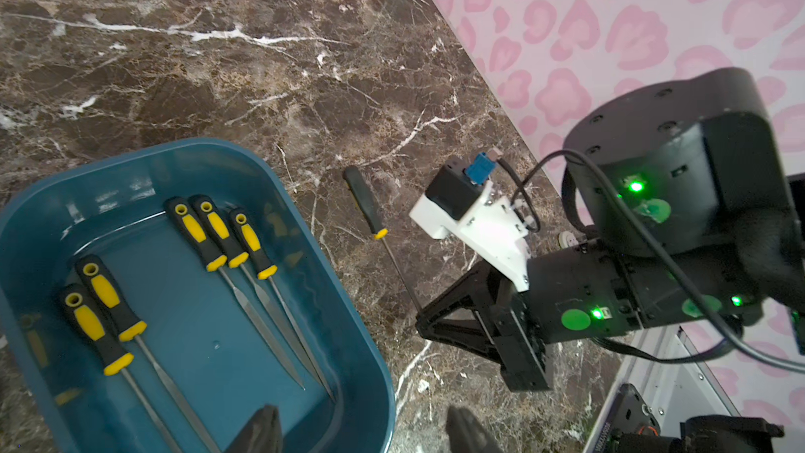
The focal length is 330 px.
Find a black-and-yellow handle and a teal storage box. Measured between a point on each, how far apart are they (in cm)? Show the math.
Black-and-yellow handle: at (85, 317), depth ~ 21.2 cm
Teal storage box: at (95, 208), depth ~ 22.7 cm
Offset across the image ~ 6.7 cm
Depth offset = 22.7 - 21.2 = 1.5 cm
Total distance = sqrt(offset across the image**2 + depth offset**2) = sqrt(6.7**2 + 1.5**2) = 6.9 cm
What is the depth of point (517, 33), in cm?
59.7
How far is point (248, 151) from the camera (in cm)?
24.9
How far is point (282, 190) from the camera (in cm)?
25.1
